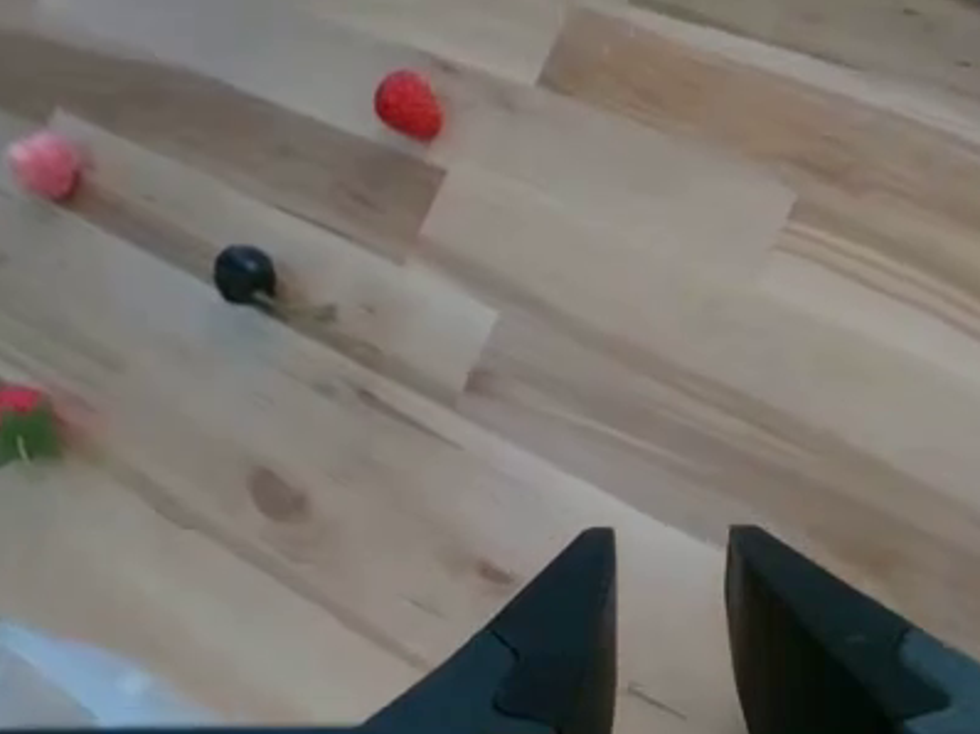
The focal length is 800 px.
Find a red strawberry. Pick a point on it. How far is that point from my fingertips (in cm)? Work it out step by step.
Where the fingertips would meet: pixel (683, 562), depth ≈ 10.9 cm
Red strawberry: pixel (405, 97), depth ≈ 32.4 cm
Forward = object depth - fingertip depth = 32.4 - 10.9 = 21.5 cm
Right of the fingertips ≈ -9.2 cm
Down from the fingertips ≈ -15.2 cm
Total distance = sqrt(forward^2 + right^2 + down^2) = sqrt(21.5^2 + (-9.2)^2 + (-15.2)^2) = 27.9 cm
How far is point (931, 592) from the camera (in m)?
0.26
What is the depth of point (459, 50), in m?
0.34
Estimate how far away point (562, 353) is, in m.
0.31
